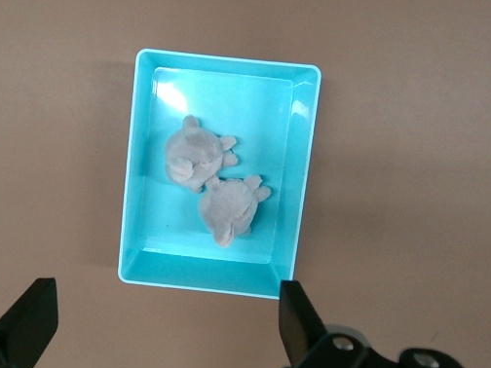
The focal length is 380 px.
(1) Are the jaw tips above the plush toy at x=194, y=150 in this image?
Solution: no
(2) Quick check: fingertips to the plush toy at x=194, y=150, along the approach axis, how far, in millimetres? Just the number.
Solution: 380
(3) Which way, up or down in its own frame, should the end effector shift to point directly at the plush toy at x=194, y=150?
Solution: up
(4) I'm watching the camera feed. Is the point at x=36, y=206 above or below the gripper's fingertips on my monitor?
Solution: above
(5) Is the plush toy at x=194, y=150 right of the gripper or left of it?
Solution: right
